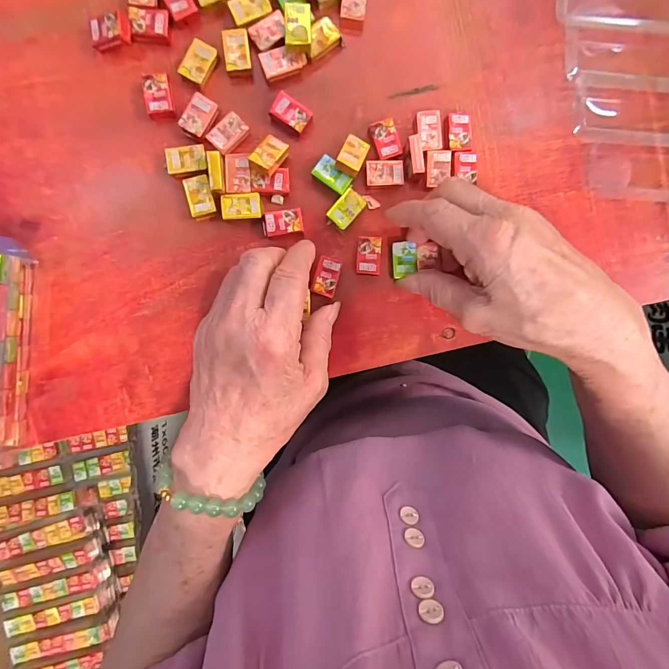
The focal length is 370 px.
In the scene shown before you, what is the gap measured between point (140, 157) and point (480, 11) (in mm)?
257

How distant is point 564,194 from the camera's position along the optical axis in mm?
267

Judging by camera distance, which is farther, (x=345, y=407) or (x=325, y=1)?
(x=345, y=407)

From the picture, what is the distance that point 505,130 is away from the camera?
262 millimetres

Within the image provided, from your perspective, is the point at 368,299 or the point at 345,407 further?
the point at 345,407

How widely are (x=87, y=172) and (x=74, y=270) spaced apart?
0.216 ft

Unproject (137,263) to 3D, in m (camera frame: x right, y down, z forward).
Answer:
(-0.135, -0.048, 0.253)

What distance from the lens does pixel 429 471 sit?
0.860 feet

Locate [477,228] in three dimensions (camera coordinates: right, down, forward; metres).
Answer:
(0.075, -0.056, 0.194)

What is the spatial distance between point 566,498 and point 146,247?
319 mm

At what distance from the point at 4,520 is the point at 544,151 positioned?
76.2 cm

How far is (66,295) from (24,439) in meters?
0.102

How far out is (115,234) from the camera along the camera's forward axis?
0.824ft

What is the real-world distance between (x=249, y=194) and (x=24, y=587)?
2.157 feet

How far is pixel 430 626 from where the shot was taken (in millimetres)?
186

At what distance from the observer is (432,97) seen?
259 millimetres

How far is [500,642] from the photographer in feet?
0.561

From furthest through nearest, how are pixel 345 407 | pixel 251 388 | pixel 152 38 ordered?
pixel 345 407
pixel 152 38
pixel 251 388

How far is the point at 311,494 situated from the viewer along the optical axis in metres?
0.261

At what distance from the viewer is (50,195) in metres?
0.248

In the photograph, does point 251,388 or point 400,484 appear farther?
point 400,484

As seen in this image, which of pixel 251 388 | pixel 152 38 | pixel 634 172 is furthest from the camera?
pixel 634 172

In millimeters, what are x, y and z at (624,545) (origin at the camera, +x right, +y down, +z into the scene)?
(158, 115, 200)
